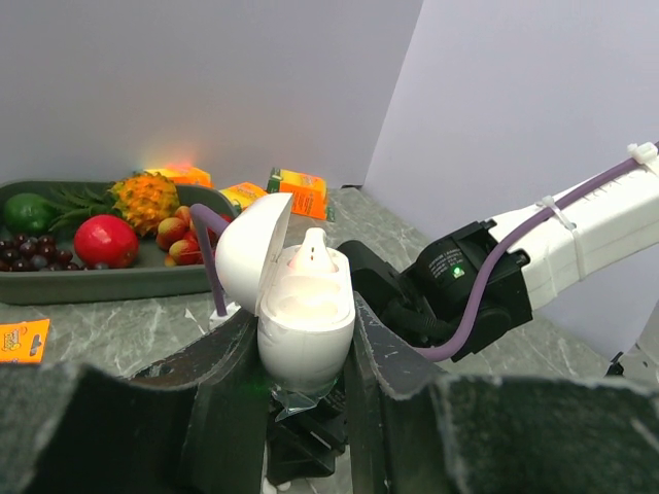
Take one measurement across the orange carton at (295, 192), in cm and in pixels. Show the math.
Real size ≈ 13.0 cm
Edge pixels: (268, 185), (327, 200)
Size in the image = √((327 − 268)² + (200 − 185)²) = 61 px
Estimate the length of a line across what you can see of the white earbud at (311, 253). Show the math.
Real size ≈ 1.2 cm
Edge pixels: (289, 261), (326, 248)
Size in the image = √((326 − 289)² + (261 − 248)²) = 39 px
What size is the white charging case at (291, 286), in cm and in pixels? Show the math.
Real size ≈ 4.9 cm
Edge pixels: (250, 206), (337, 373)
Size in the image = √((337 − 250)² + (373 − 206)²) = 188 px
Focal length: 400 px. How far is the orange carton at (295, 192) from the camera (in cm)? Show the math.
Distance from the camera = focal length × real size / size in the image = 400 × 13.0 / 61 = 85.2 cm
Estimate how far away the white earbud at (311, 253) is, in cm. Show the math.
Distance from the camera = focal length × real size / size in the image = 400 × 1.2 / 39 = 12.3 cm
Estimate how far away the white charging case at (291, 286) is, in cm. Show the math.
Distance from the camera = focal length × real size / size in the image = 400 × 4.9 / 188 = 10.4 cm
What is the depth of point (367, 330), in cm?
10.1
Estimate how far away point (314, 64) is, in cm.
84.6
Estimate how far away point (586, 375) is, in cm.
66.9
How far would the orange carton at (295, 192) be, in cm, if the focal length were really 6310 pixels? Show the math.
Distance from the camera = focal length × real size / size in the image = 6310 × 13.0 / 61 = 1344.8 cm
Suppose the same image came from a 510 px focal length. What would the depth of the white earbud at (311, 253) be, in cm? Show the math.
Distance from the camera = focal length × real size / size in the image = 510 × 1.2 / 39 = 15.7 cm
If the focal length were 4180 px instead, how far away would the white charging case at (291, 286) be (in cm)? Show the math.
Distance from the camera = focal length × real size / size in the image = 4180 × 4.9 / 188 = 108.9 cm
